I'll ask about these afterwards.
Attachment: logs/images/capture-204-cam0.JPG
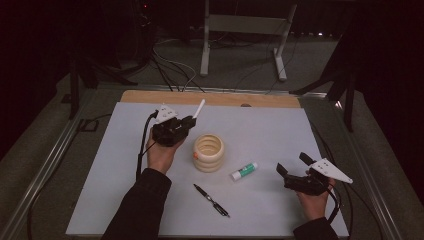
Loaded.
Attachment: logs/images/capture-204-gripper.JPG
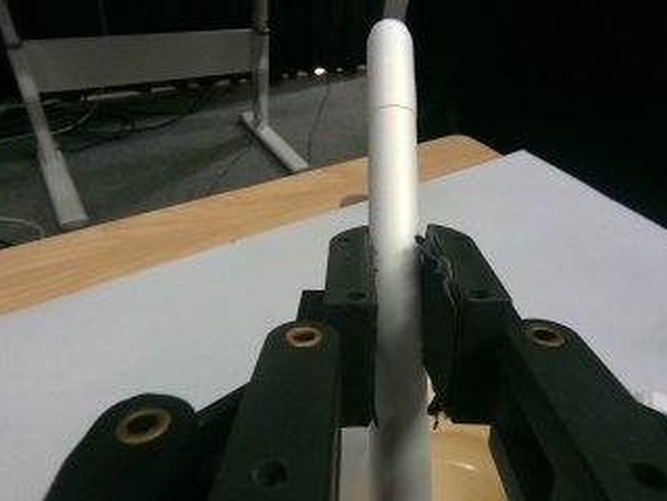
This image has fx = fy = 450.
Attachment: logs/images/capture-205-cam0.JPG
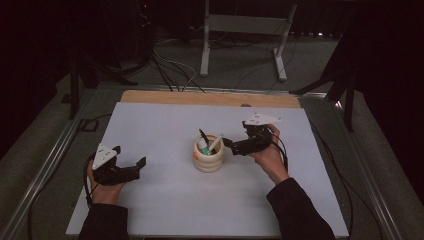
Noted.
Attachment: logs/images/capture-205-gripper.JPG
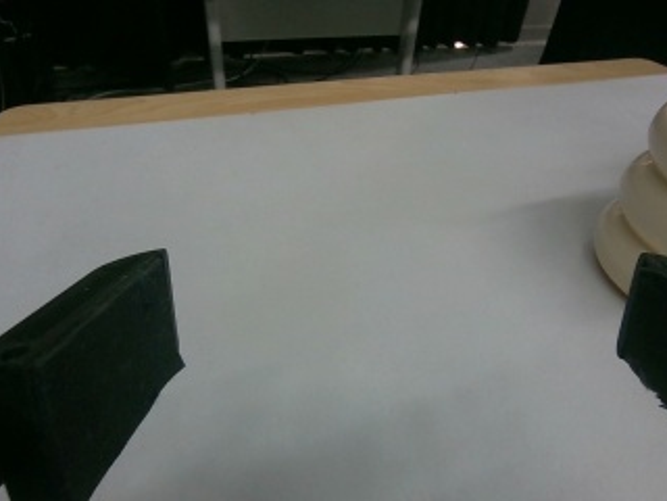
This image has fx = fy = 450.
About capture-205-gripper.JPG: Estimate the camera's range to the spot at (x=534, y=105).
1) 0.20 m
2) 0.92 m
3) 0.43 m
3
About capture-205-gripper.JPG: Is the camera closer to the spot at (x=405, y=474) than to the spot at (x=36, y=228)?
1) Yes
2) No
1
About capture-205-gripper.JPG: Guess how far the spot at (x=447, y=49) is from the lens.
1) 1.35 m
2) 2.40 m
2
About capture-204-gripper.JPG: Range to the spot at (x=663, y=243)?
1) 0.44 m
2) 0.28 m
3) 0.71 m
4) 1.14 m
1
